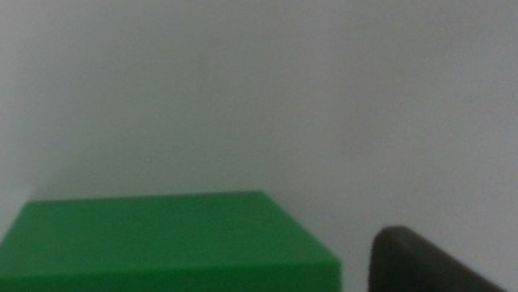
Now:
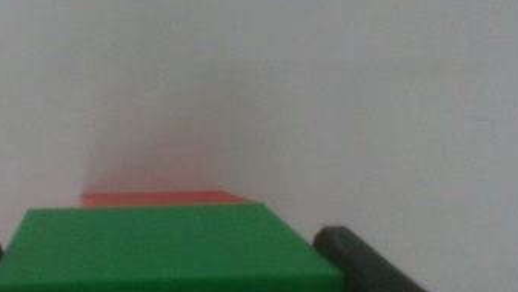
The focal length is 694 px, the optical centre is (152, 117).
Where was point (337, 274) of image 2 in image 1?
on the gripper
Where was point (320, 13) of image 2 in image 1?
out of view
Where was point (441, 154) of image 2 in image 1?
out of view
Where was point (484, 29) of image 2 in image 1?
out of view
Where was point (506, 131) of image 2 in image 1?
out of view
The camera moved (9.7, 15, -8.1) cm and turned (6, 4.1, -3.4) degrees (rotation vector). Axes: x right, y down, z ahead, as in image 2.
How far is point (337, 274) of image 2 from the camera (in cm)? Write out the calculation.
Same point in image 1: it moves with the camera, so can't triangulate
Estimated depth ≈ 10.4 cm
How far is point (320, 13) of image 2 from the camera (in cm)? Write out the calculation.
Same point in image 1: out of view, so can't triangulate
Estimated depth ≈ 24.4 cm
